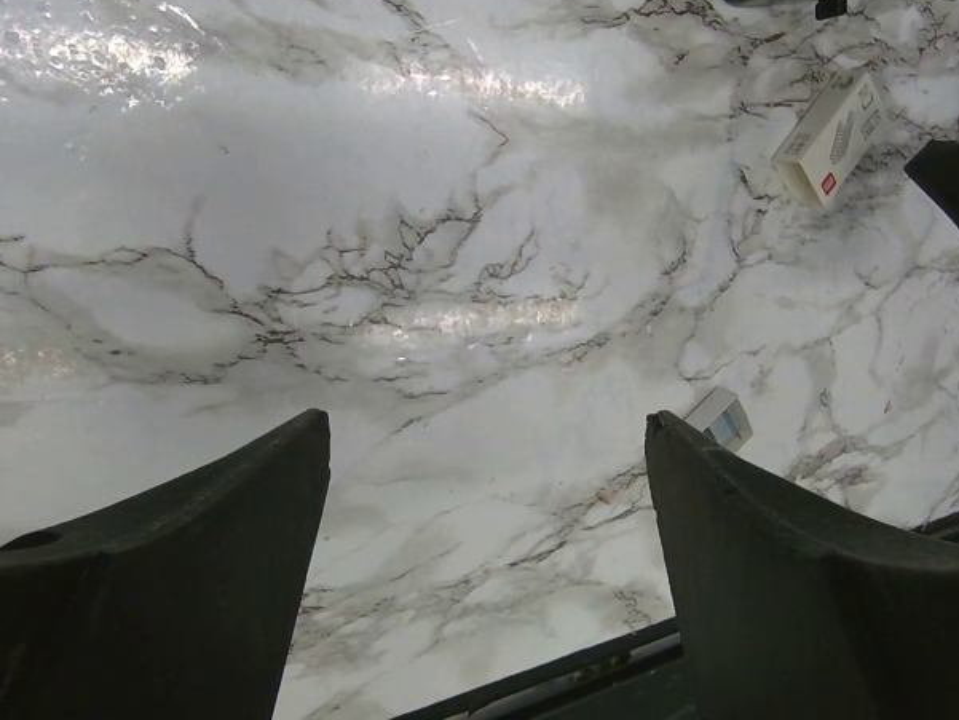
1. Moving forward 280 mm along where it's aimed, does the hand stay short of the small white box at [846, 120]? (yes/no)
No.
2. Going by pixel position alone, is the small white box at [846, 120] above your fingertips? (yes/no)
Yes.
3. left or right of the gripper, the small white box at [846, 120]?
Right.
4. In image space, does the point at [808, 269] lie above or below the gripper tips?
Above.
